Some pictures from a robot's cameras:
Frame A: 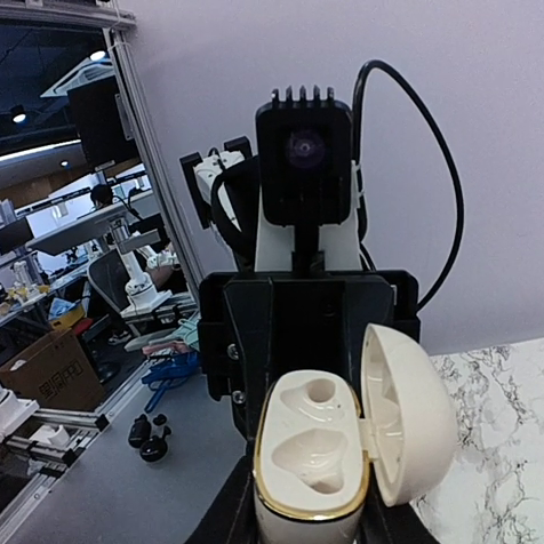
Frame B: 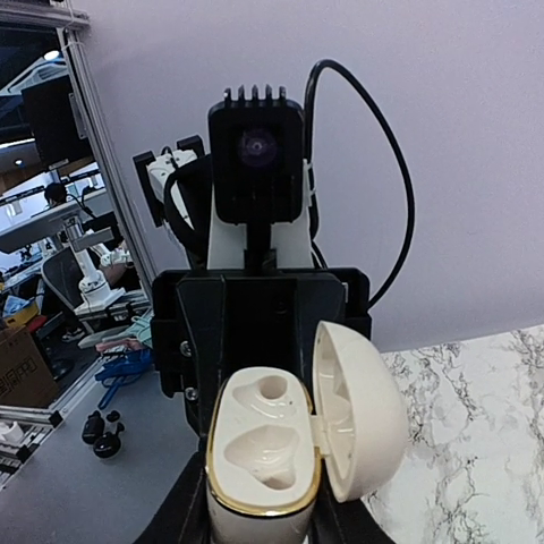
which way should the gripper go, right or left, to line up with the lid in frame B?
right
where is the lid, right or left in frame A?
right
